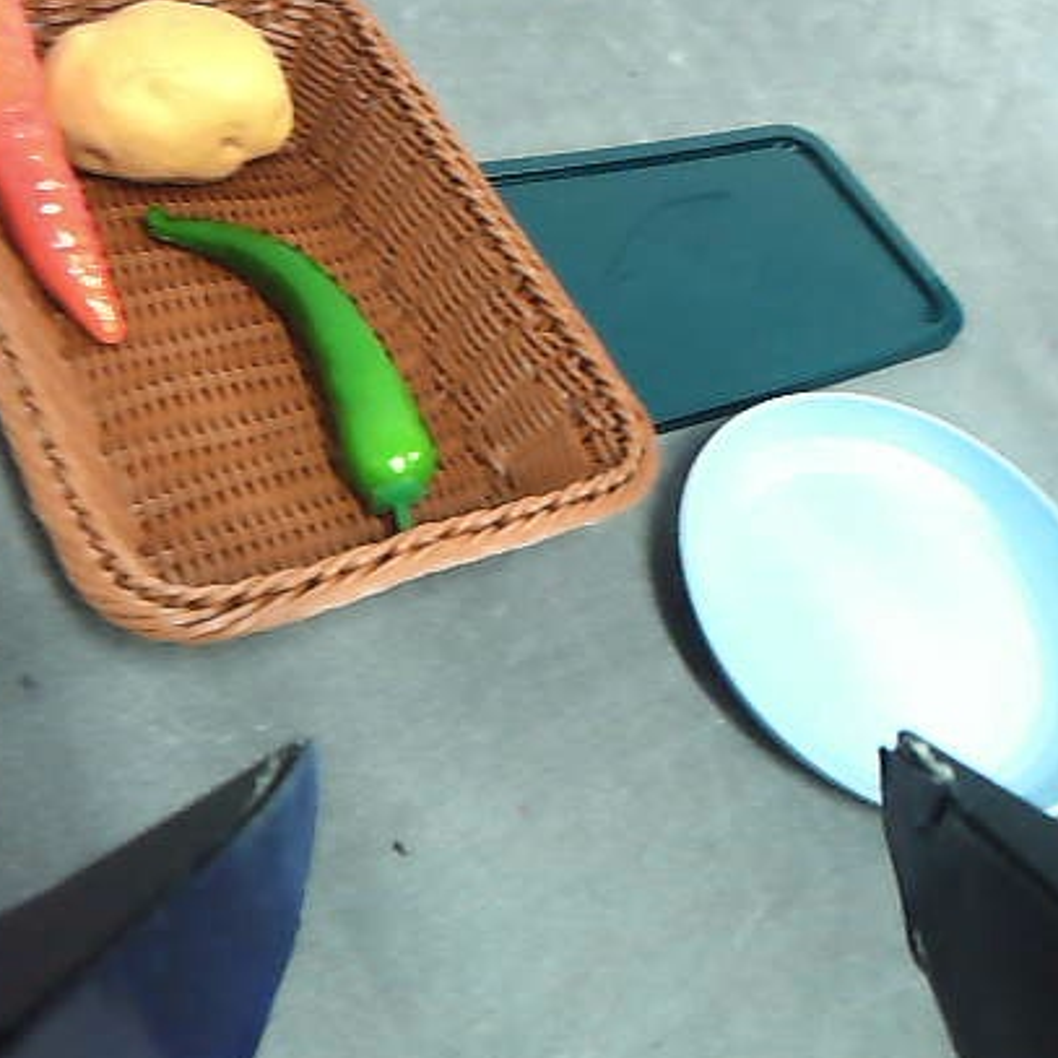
The green pepper remains still. In the picture, must the carrot travel down or up to get to it?
=> down
Compared with the brown wicker basket at pixel column 536, row 354, is the carrot further right or left in the photo?
=> left
I'm curious, is the potato wider than 3.5 centimeters?
=> yes
Which way across the photo must the carrot be dragged so that it reaches the green pepper? Answer right or left.
=> right
Which 3D move takes the green pepper at pixel column 321, row 349 to the potato at pixel column 165, row 89, stated as camera left/right, up/down and forward/back distances? (Unit: centimetres) Positive means left and up and forward.
=> 5.9, 9.6, 1.1
With respect to the picture, does the carrot head down or up to reach the brown wicker basket at pixel column 536, row 354?
=> down
